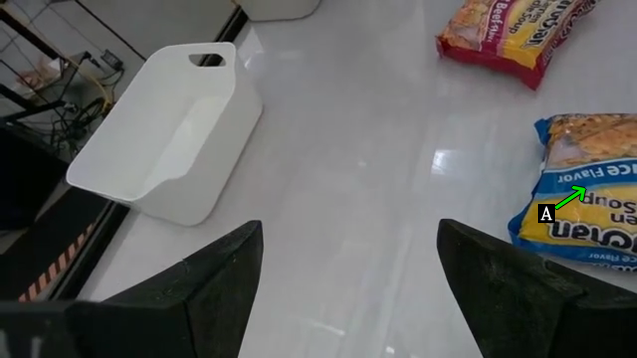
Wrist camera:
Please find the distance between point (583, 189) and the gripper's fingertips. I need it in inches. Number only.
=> 7.5
